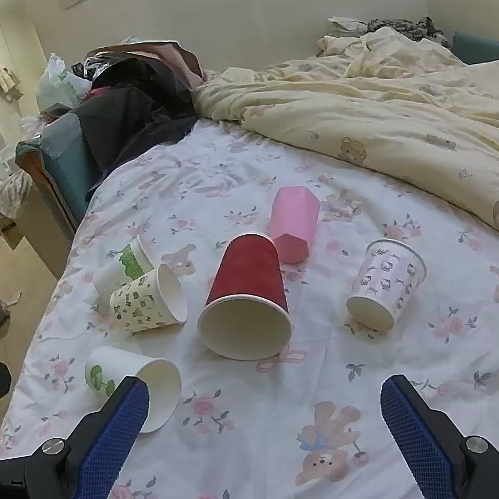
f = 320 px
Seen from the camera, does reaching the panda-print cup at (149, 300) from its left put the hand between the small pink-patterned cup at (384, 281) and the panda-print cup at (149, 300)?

no

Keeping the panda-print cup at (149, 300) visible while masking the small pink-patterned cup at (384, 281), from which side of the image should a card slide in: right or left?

right

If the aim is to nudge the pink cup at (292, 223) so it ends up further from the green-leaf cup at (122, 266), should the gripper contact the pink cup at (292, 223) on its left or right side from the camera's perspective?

left

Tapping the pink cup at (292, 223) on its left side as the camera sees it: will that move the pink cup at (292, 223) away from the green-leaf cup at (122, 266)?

yes

